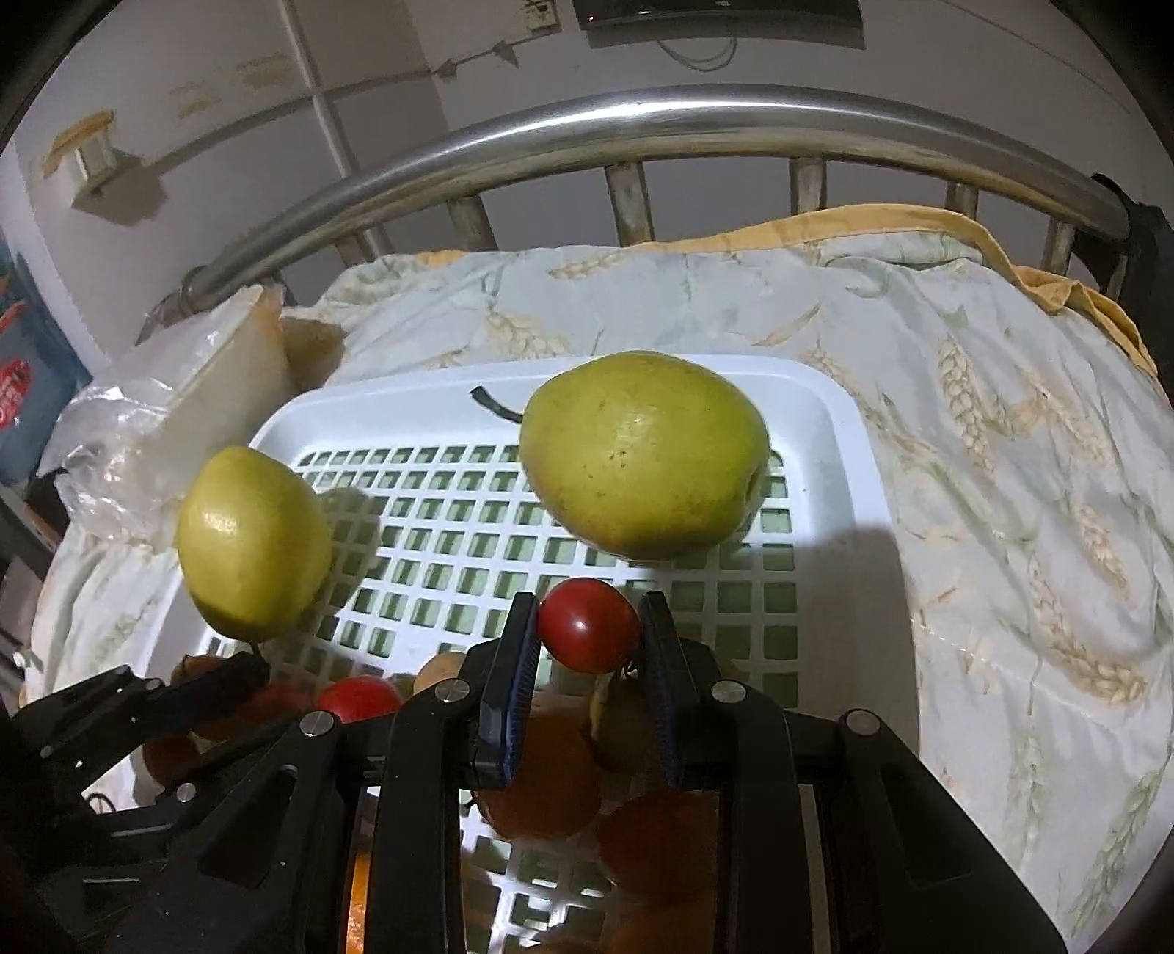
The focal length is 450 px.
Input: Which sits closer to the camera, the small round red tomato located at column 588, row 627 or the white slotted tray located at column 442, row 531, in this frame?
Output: the small round red tomato
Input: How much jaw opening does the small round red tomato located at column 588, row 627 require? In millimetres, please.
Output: ~26 millimetres
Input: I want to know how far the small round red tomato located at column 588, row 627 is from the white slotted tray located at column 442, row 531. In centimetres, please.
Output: ~10 centimetres
